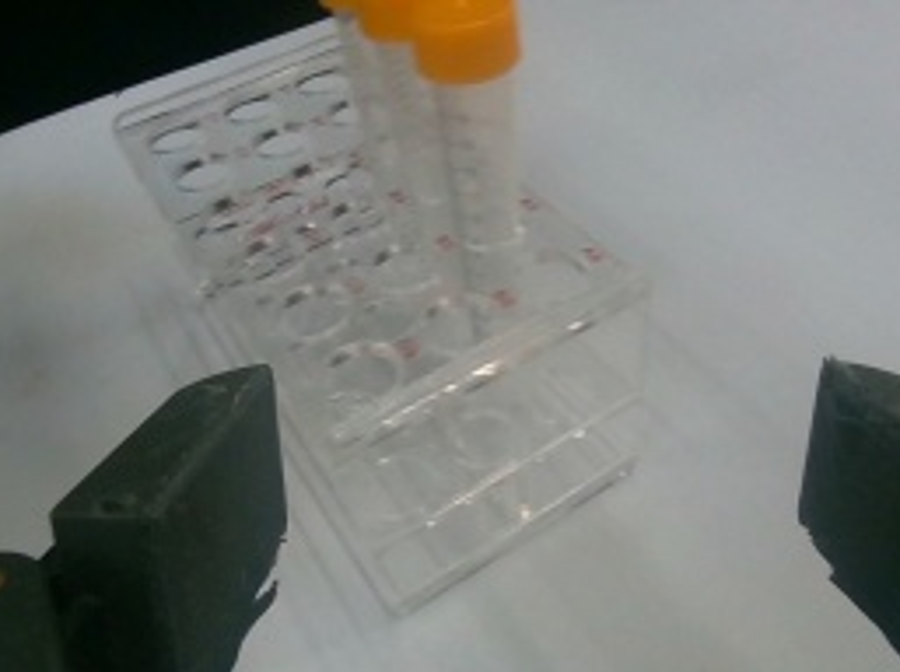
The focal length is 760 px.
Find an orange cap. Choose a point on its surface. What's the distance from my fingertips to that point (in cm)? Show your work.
Where the fingertips would meet: pixel (549, 464), depth: about 11.2 cm
Orange cap: pixel (467, 40), depth: about 14.0 cm
Ahead = object depth - fingertip depth = 14.0 - 11.2 = 2.8 cm
Right of the fingertips: about -1.3 cm
Down from the fingertips: about -7.7 cm
Total distance = sqrt(ahead^2 + right^2 + down^2) = sqrt(2.8^2 + (-1.3)^2 + (-7.7)^2) = 8.3 cm
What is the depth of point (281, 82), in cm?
24.2
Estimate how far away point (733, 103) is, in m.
0.335
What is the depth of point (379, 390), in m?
0.155
